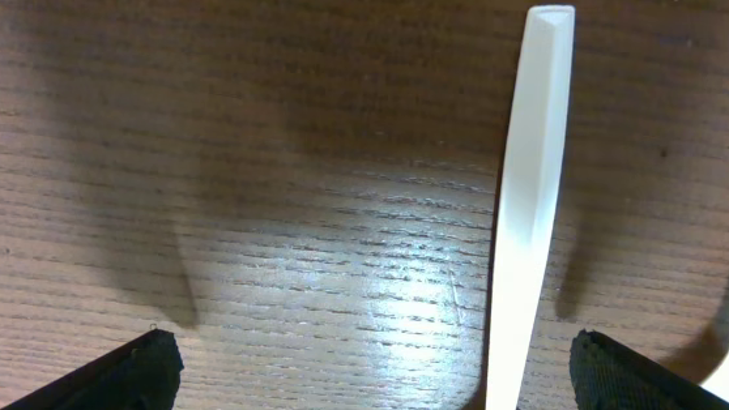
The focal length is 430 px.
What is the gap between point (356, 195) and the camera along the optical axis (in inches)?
3.48

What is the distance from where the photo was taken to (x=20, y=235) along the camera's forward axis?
94 mm

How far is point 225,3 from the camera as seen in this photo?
72 mm

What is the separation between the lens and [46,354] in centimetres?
11.0

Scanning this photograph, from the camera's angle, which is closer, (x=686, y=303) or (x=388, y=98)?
(x=388, y=98)

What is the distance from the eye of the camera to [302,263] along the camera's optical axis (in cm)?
9.6

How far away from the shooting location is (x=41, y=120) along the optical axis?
82 millimetres

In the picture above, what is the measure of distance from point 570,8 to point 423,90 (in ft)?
0.09

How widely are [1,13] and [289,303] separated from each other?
0.08 meters

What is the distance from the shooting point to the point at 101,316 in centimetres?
10.4

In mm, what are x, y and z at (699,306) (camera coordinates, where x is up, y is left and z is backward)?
(-24, -81, -100)

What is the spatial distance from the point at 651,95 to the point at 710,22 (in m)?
0.01

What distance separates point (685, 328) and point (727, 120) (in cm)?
5.3

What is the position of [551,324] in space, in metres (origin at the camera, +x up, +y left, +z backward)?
(-0.029, -0.046, -0.103)

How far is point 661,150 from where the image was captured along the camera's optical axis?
0.08 m

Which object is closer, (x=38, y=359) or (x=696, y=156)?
(x=696, y=156)

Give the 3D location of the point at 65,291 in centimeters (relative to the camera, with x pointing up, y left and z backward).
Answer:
(-2.1, 7.1, -10.1)

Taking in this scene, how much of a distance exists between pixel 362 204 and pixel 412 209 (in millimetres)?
11

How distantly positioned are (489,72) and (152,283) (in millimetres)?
87

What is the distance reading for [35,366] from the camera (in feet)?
0.37

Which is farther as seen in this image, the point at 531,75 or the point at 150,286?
the point at 150,286
